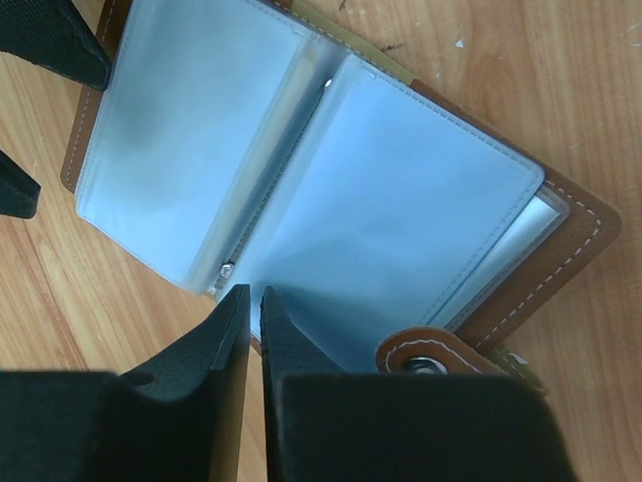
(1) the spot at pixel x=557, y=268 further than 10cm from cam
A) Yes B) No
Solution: A
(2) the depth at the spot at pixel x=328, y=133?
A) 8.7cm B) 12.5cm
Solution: B
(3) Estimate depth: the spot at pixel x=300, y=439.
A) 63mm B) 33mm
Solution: B
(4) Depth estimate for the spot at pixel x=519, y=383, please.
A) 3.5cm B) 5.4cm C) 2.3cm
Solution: A
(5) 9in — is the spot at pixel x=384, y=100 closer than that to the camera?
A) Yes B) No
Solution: A
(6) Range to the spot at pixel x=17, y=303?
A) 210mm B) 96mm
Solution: A
